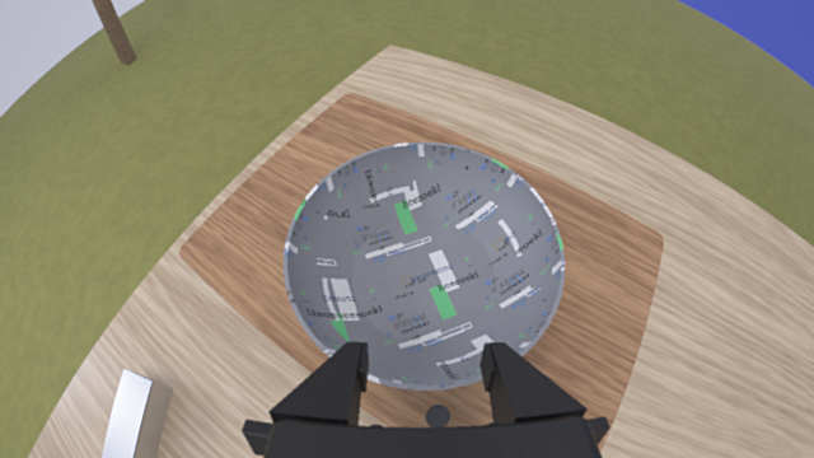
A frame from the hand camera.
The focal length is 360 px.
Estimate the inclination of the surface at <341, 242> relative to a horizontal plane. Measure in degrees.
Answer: Approx. 41°.
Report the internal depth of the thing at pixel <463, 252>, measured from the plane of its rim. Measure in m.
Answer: Approx. 0.052 metres.
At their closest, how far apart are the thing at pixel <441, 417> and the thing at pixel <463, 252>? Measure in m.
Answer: Approx. 0.024 metres.
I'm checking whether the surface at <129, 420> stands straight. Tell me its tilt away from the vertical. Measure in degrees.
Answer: Approx. 90°.
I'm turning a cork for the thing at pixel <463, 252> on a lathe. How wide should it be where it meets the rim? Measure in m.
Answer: Approx. 0.201 metres.
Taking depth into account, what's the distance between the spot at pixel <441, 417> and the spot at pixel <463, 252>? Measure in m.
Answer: Approx. 0.141 metres.
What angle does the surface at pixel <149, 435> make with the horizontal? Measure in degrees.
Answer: Approx. 90°.
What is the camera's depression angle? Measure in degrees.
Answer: Approx. 57°.
